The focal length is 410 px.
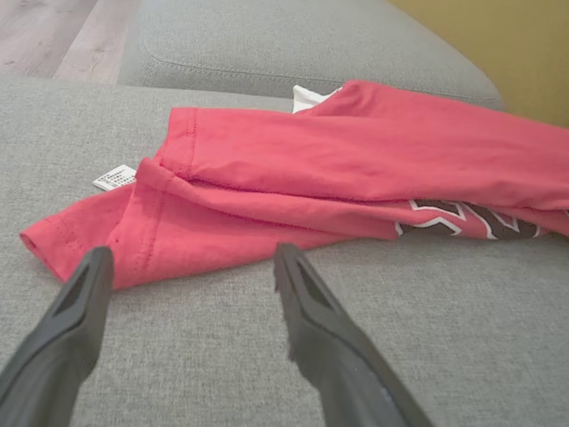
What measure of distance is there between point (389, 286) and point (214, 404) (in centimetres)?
10.5

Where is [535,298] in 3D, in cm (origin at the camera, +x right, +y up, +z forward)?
(12.1, -4.2, 22.9)

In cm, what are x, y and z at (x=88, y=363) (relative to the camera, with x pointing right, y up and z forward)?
(-3.9, -3.1, 7.6)

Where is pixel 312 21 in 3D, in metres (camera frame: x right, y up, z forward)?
(0.040, 0.288, 0.640)

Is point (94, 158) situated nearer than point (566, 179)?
Yes

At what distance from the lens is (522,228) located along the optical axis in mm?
261

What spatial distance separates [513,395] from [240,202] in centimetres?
13.8

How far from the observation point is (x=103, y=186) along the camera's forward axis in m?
0.215

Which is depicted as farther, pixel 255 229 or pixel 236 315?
pixel 255 229

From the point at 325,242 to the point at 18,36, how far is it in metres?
1.571

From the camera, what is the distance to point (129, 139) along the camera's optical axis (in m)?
0.264

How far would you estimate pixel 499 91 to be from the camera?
2.424ft

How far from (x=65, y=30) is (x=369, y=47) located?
4.289ft

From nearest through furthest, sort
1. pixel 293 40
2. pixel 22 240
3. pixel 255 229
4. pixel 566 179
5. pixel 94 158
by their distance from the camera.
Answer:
pixel 22 240 → pixel 255 229 → pixel 94 158 → pixel 566 179 → pixel 293 40

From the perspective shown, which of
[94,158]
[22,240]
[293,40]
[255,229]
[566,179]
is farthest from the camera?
[293,40]

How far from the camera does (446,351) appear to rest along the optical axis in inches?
7.51

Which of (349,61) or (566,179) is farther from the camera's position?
(349,61)

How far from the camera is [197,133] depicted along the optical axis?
25.4cm

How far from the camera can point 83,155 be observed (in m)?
0.238

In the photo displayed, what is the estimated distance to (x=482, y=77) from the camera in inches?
26.99

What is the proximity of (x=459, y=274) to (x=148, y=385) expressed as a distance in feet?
0.538

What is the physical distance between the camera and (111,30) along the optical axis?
149.9cm

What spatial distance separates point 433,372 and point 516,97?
2.125 ft
